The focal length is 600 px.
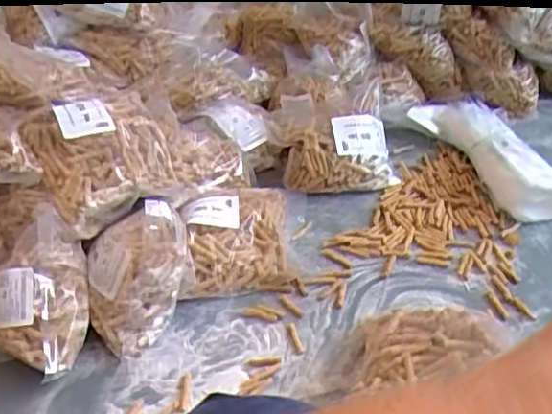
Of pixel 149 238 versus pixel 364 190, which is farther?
pixel 364 190

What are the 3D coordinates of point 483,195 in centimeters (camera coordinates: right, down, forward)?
(35.2, -2.0, 99.8)

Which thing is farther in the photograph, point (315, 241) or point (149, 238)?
point (315, 241)

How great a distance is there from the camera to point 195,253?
0.87 meters

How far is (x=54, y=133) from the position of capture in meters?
0.89

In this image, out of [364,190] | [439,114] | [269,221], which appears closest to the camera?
[269,221]

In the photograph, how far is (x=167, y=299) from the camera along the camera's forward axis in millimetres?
830

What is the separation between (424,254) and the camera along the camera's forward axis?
91.0 cm

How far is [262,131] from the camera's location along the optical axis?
1103 millimetres

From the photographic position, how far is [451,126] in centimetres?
111.1

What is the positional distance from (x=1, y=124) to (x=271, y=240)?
0.44 meters

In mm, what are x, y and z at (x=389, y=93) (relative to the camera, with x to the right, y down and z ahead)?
(220, -220, 1150)

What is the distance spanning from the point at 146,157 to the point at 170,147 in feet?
0.22

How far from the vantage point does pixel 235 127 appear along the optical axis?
1083 mm

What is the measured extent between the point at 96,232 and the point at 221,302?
20.3 cm

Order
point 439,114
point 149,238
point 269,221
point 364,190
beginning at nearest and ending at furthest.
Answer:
point 149,238, point 269,221, point 364,190, point 439,114

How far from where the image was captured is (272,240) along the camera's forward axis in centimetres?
91.3

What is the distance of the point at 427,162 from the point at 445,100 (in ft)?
0.60

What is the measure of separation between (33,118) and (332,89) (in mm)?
528

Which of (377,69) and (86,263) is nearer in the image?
(86,263)

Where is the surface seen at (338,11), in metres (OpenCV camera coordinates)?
(0.124, -0.383, 1.172)

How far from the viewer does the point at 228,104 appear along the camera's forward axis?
44.59 inches

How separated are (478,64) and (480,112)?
11.0 cm
